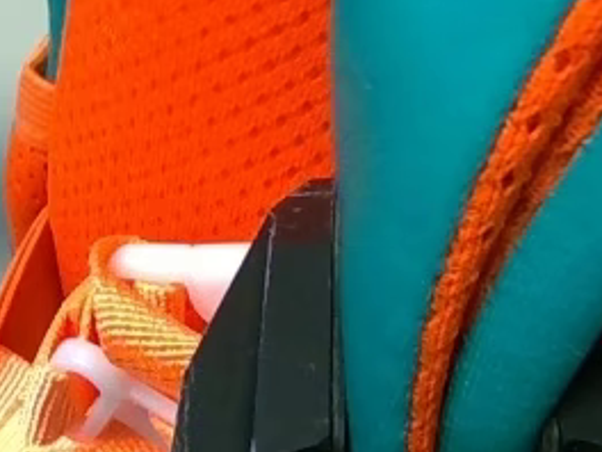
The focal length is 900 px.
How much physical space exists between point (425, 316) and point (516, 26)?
0.02 metres

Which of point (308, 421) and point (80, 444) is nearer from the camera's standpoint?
point (308, 421)

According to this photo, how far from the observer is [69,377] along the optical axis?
0.13m

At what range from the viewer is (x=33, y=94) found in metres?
0.15

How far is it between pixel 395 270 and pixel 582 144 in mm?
19

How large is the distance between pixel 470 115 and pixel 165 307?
2.96 inches

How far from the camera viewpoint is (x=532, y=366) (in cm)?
7.1

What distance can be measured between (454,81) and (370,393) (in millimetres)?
28

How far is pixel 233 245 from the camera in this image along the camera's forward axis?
135 millimetres

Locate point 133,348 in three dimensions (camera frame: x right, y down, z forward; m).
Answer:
(-0.022, 0.016, 0.123)

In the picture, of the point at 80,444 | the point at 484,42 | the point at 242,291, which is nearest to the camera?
the point at 484,42

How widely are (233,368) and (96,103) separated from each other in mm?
66

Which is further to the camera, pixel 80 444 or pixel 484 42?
pixel 80 444

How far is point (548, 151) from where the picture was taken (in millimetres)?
61

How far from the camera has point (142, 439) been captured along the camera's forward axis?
13.0 cm

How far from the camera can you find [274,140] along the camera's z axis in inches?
5.16

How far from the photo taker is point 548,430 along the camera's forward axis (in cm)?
7.6

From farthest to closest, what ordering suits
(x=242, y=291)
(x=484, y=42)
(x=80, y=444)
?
(x=80, y=444)
(x=242, y=291)
(x=484, y=42)

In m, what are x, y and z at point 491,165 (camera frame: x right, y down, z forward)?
(0.013, -0.004, 0.062)

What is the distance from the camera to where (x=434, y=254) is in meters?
0.07

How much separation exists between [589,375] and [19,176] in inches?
4.53

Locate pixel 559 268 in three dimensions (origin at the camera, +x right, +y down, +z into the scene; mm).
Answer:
(19, 3, 65)

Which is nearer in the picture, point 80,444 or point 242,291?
point 242,291
